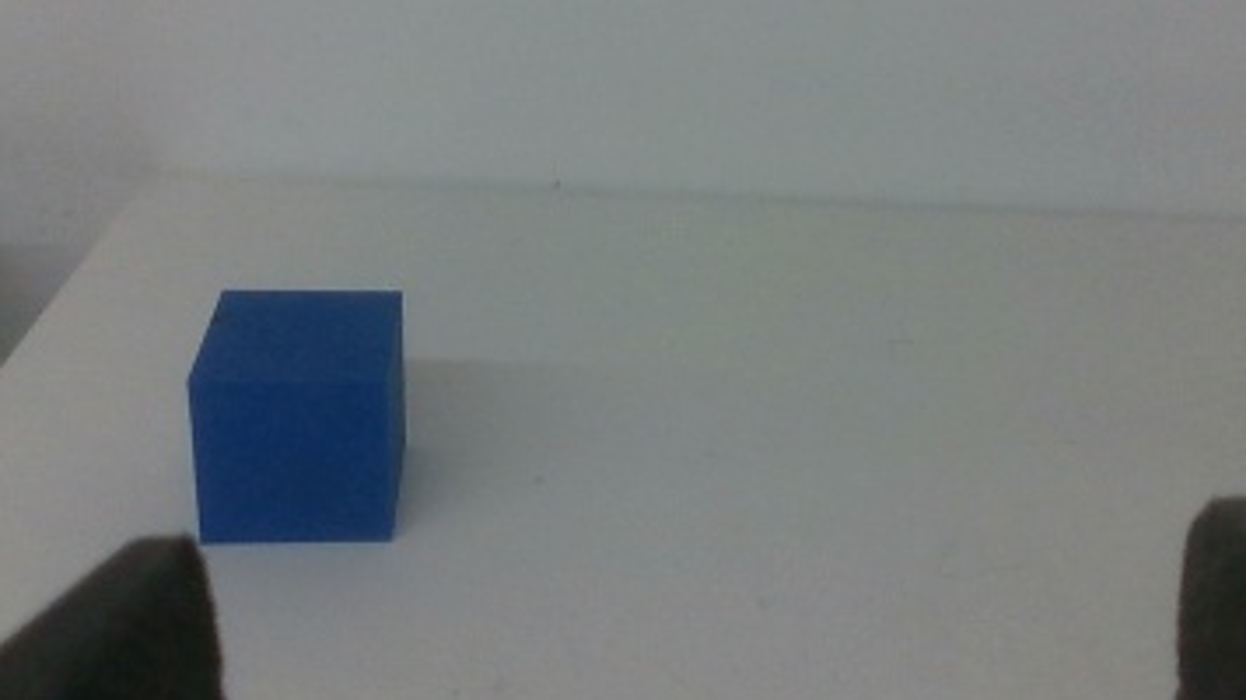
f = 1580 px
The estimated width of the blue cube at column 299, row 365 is 5.4 cm.
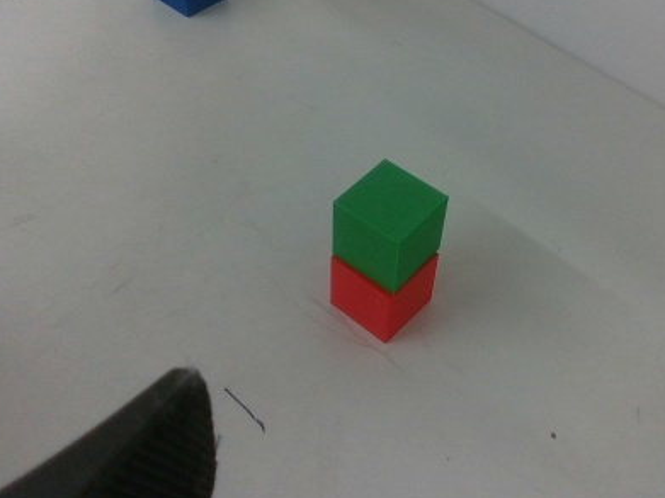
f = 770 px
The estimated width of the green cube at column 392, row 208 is 6.7 cm.
